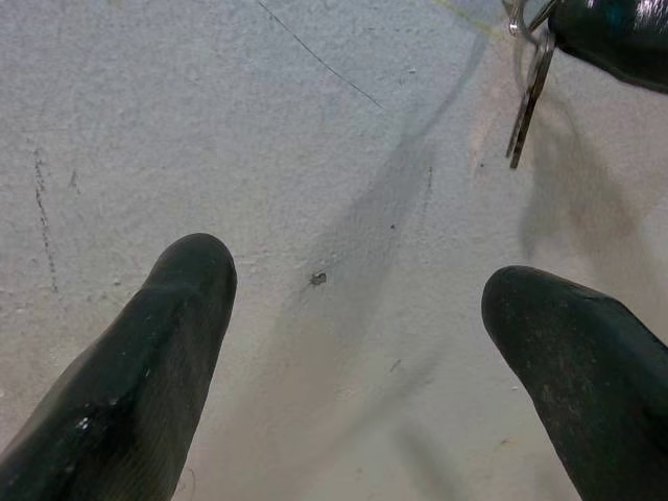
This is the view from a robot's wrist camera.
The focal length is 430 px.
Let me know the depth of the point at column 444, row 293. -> 218 mm
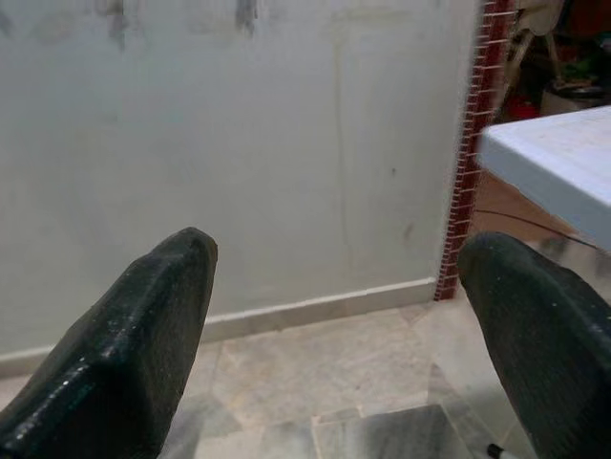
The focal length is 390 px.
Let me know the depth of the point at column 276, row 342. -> 1155 mm
